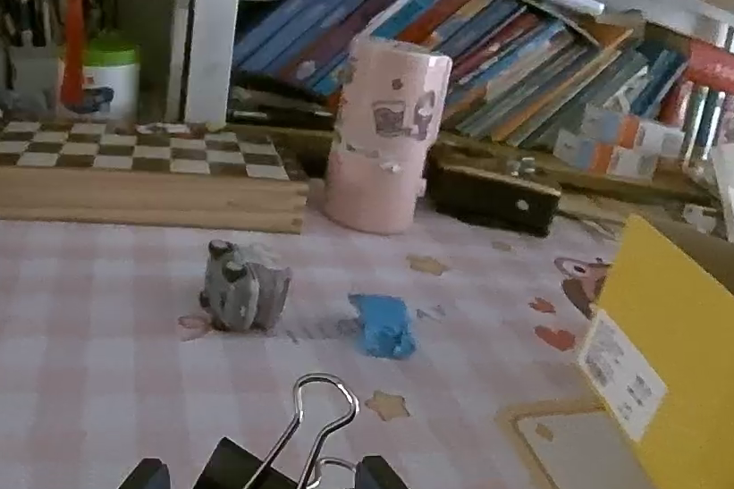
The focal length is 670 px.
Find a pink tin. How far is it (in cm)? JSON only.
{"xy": [384, 147], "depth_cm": 53.7}
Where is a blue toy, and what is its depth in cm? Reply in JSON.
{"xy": [384, 325], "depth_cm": 40.5}
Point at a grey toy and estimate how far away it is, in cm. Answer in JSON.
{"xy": [241, 299], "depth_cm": 39.8}
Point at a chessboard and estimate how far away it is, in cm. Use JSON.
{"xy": [130, 173], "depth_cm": 50.5}
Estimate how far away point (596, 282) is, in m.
0.56
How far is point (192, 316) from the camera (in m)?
0.42
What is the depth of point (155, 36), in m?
0.82
